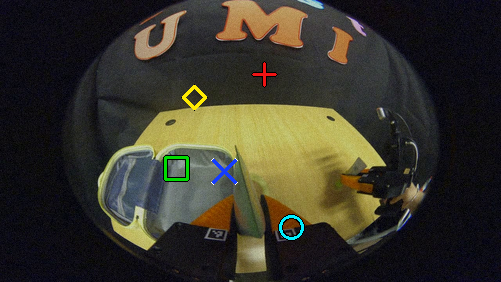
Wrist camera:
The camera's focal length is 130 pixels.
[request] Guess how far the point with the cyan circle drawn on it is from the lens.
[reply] 2.7 inches
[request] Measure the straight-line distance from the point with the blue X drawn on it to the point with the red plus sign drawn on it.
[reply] 18.6 inches
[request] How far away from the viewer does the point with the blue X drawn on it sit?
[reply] 12.2 inches
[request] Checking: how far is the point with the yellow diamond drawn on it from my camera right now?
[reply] 21.7 inches
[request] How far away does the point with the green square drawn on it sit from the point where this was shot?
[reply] 11.9 inches
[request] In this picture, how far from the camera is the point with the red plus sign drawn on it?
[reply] 18.5 inches
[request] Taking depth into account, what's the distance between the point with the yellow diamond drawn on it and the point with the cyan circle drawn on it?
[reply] 26.1 inches
